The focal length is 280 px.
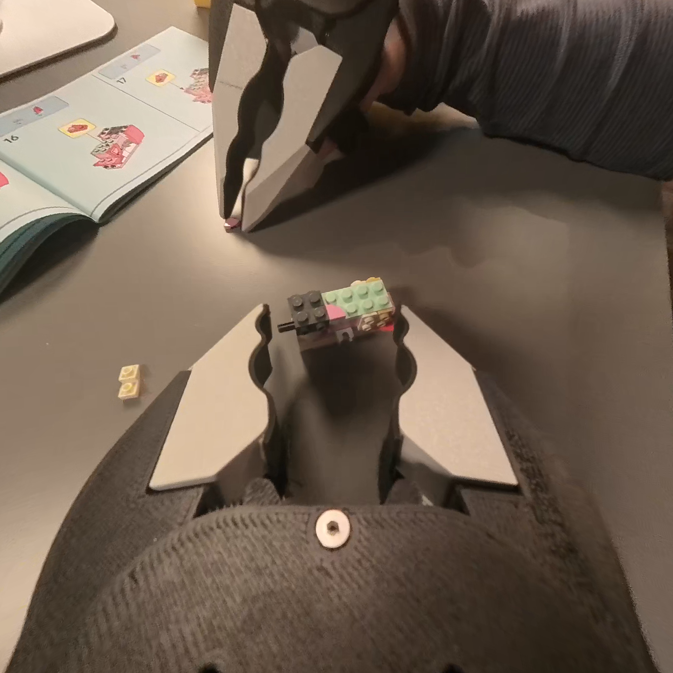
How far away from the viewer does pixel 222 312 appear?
0.16 meters

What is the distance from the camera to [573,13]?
175 mm

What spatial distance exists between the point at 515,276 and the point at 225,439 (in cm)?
19.9

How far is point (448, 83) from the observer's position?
0.20 metres

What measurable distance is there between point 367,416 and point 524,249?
0.16m

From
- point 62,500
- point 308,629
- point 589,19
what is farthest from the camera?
point 589,19

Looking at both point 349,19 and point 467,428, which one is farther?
point 349,19

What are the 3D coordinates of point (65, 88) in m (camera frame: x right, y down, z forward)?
(-0.214, -0.196, 0.223)

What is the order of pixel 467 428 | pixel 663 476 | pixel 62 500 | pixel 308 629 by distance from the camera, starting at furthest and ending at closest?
pixel 663 476 → pixel 62 500 → pixel 467 428 → pixel 308 629

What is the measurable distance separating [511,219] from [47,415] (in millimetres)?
303

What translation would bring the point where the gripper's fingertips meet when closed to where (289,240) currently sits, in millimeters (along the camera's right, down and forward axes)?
(-31, -48, 34)

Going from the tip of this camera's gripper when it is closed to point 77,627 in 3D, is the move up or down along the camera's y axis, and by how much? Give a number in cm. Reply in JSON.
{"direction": "down", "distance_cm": 5.8}

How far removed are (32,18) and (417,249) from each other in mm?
395

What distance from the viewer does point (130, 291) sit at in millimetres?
165

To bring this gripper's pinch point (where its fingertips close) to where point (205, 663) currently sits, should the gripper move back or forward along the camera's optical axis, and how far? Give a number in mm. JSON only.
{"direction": "back", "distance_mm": 115}

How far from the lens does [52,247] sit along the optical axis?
0.565ft

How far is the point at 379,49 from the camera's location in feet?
0.44

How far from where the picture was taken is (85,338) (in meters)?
0.15

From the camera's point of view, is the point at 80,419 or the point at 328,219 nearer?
the point at 80,419

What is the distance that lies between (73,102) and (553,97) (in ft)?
1.17

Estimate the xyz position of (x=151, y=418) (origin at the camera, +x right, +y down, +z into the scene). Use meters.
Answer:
(-0.049, 0.022, 0.075)

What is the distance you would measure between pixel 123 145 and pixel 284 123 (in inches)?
5.42

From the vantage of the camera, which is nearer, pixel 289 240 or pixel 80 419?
pixel 80 419

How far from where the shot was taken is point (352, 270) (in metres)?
0.18

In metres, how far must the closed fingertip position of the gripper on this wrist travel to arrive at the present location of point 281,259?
0.06

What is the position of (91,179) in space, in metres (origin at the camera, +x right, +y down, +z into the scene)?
(-0.163, -0.105, 0.188)

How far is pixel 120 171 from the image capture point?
0.632ft
